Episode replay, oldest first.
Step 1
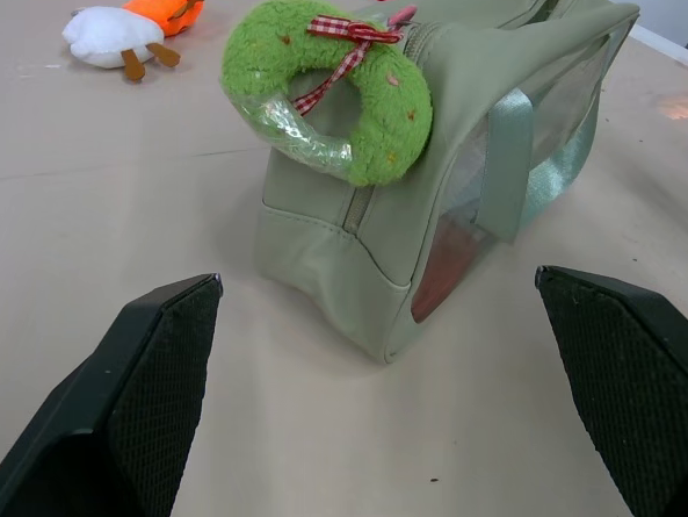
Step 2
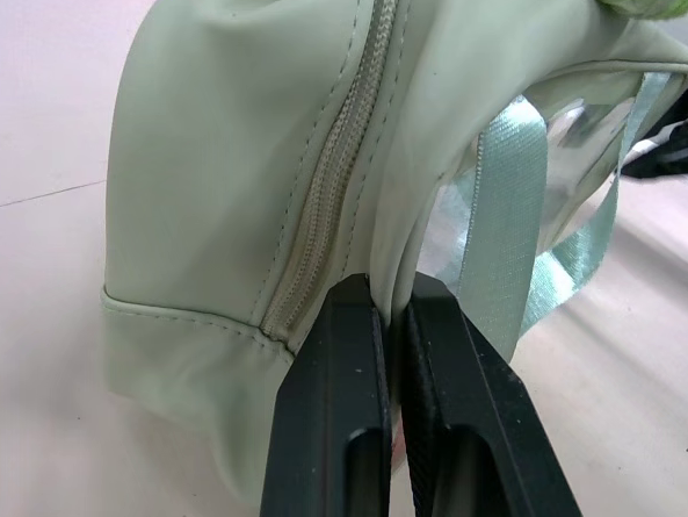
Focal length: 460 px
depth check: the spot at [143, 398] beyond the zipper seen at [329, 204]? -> yes
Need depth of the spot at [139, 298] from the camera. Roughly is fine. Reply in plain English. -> The spot at [139, 298] sits about 124 mm away.
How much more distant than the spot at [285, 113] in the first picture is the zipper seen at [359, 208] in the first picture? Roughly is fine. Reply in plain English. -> Close to 30 mm.
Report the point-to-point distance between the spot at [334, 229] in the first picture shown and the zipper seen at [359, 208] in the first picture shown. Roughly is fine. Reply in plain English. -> I get 16 mm.
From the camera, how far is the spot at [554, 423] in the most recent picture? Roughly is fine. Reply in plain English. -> The camera is 216 mm from the spot at [554, 423] in the most recent picture.
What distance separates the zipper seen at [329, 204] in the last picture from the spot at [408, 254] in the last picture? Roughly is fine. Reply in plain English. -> I'd say 28 mm.
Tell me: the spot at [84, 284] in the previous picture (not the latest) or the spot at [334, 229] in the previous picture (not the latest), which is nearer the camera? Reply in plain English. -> The spot at [334, 229] in the previous picture (not the latest) sits closer.
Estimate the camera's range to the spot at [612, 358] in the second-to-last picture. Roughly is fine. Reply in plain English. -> Around 76 mm.
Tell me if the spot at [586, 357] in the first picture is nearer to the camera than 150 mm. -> yes
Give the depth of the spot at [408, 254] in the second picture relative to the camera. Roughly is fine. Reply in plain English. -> Roughly 79 mm.
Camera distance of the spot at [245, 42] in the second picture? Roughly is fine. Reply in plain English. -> The spot at [245, 42] in the second picture sits about 93 mm away.
